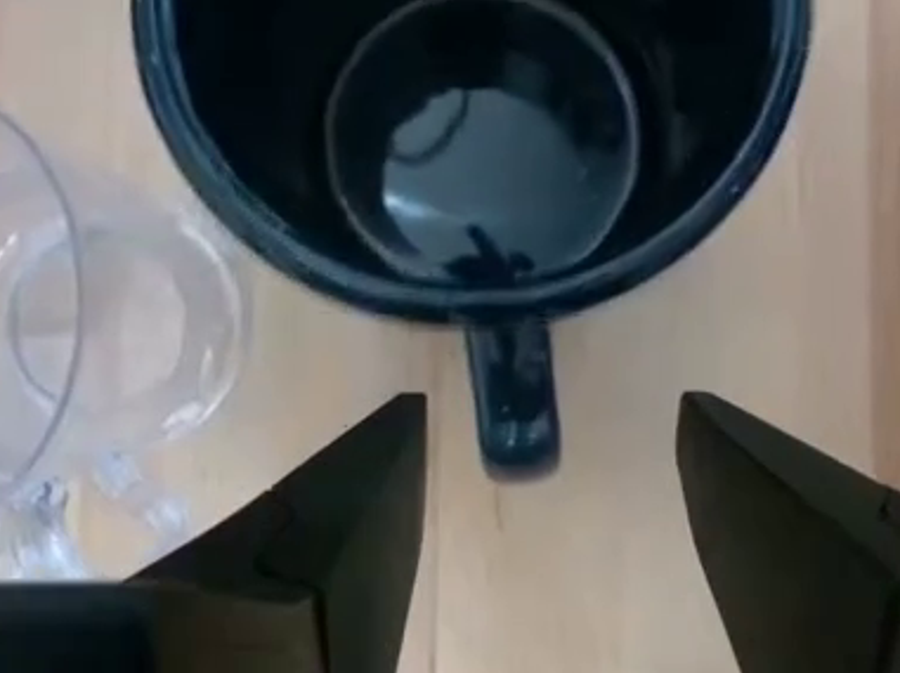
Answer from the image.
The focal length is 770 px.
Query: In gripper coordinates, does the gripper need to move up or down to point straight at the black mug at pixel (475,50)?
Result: up
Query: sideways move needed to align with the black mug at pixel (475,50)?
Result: left 1.4 centimeters
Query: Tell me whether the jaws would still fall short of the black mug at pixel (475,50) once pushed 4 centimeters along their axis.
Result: yes
